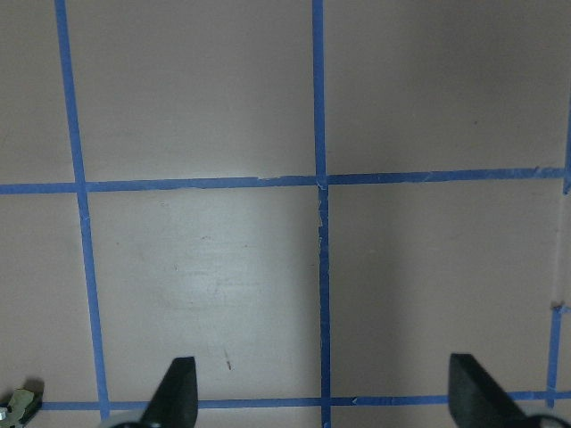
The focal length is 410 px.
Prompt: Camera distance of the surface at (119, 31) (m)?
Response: about 0.390 metres

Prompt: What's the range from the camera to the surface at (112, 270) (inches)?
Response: about 16.8 inches

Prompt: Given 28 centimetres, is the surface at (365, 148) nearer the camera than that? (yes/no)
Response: no

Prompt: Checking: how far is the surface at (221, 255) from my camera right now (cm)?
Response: about 42.4 centimetres

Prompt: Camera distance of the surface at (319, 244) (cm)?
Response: about 42.0 centimetres

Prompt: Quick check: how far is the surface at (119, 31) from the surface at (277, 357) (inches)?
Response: about 14.2 inches

